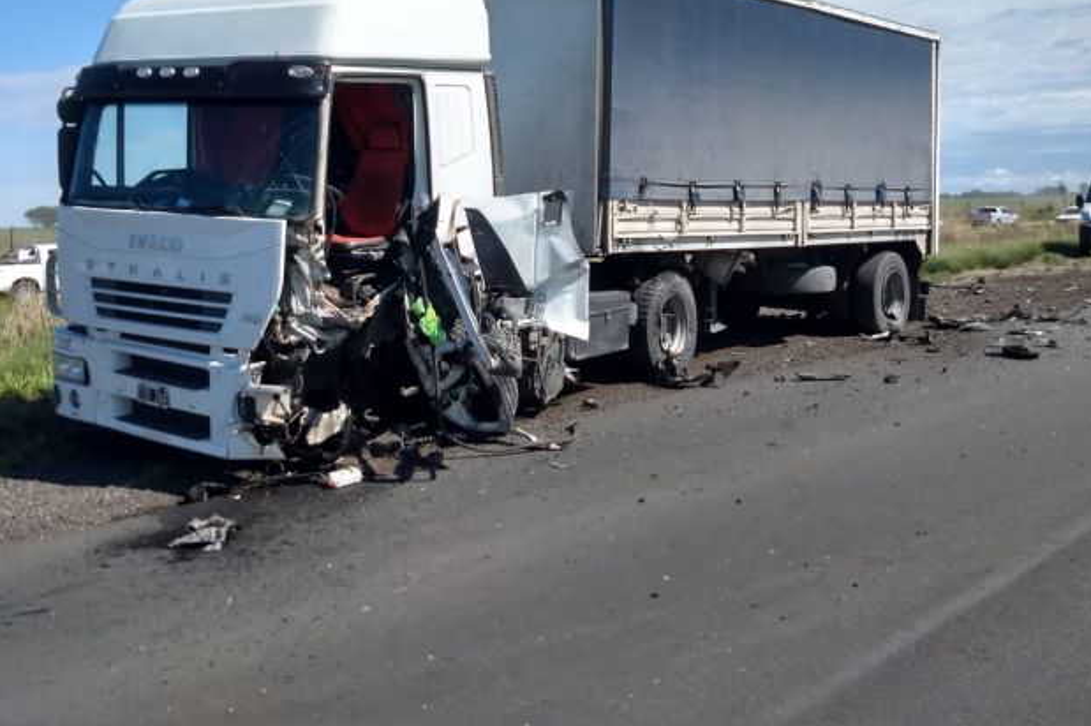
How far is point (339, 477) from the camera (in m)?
7.055
